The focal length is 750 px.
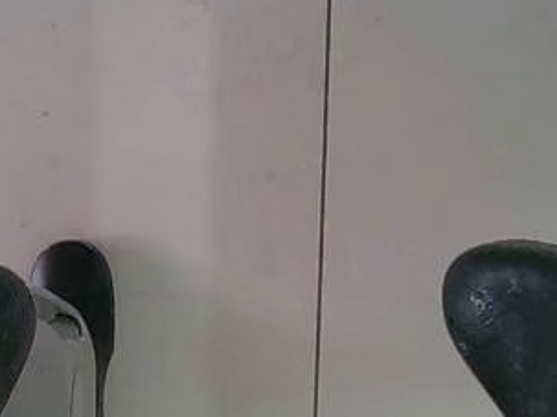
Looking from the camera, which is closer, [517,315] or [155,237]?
[517,315]

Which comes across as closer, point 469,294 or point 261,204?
point 469,294

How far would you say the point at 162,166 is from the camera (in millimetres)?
631

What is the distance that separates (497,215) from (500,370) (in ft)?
2.02

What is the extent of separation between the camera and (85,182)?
2.038 ft

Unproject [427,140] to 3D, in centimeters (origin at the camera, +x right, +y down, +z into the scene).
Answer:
(12.9, -6.0, 67.0)

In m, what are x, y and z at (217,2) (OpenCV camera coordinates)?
(-0.052, -0.175, 0.627)

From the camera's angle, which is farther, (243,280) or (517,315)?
(243,280)

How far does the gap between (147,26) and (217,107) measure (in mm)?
90

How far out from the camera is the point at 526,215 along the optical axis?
0.69 m

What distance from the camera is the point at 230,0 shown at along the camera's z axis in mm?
629

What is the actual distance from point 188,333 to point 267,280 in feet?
0.27

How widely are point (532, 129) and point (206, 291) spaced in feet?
1.06

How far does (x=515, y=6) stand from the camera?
67.7 cm

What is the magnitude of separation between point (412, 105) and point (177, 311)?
0.27m

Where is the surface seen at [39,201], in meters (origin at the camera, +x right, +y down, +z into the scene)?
(-0.205, -0.007, 0.615)

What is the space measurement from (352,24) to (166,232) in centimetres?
24.0

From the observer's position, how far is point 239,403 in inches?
25.34

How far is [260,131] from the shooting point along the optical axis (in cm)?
64.2

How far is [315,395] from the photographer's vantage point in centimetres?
65.5

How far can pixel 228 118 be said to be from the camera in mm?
636
